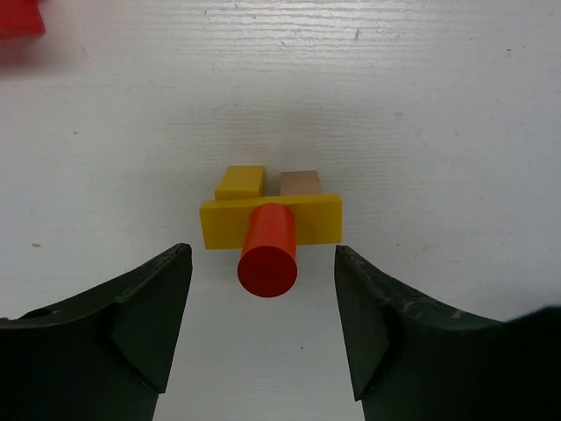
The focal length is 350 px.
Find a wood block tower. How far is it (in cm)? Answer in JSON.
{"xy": [267, 224], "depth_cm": 16.1}
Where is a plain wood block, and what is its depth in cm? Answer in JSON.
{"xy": [300, 183], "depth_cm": 21.2}
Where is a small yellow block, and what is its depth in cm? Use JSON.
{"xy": [241, 181], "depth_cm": 20.4}
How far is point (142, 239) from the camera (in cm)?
26.2
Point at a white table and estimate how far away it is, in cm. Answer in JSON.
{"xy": [438, 105], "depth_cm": 21.6}
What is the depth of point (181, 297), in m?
0.135
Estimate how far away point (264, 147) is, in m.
0.231
